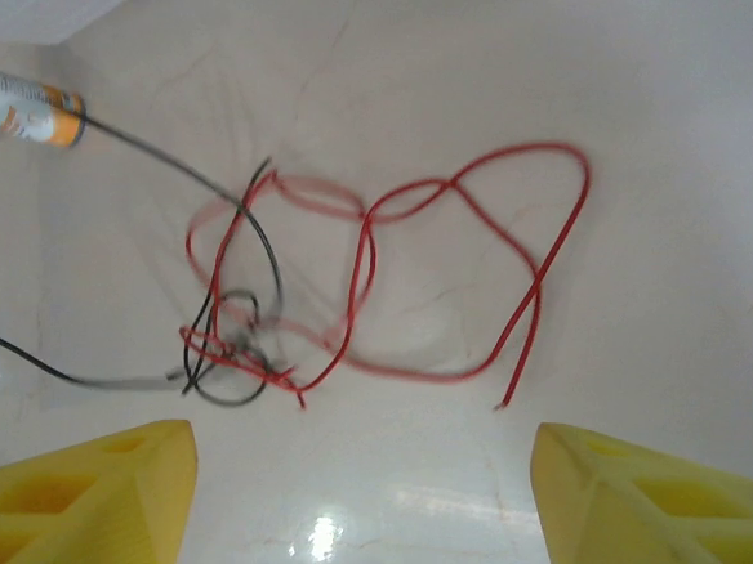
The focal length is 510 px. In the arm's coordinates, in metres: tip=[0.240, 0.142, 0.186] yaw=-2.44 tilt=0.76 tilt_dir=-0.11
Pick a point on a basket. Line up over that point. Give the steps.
Basket: pixel (38, 0)
Spot straight below the gripper: (562, 354)
Gap right in the picture ≈ -0.359 m
Gap up in the picture ≈ 0.252 m
Picture right, in the arm's axes = (cos(yaw), sin(yaw)) = (cos(-2.44), sin(-2.44)) = (-0.764, -0.645)
Picture up, in the arm's axes = (-sin(yaw), cos(yaw)) = (0.645, -0.764)
Move = gap right × picture right + gap up × picture up = -0.359 × (-0.764, -0.645) + 0.252 × (0.645, -0.764) = (0.437, 0.039) m
Target = tip + move = (0.240, 0.142) + (0.437, 0.039) = (0.677, 0.181) m
Distance to move = √(0.437² + 0.039²) = 0.439 m
Already lined up (within 0.02 m)? 0.439 ≥ 0.02, so no
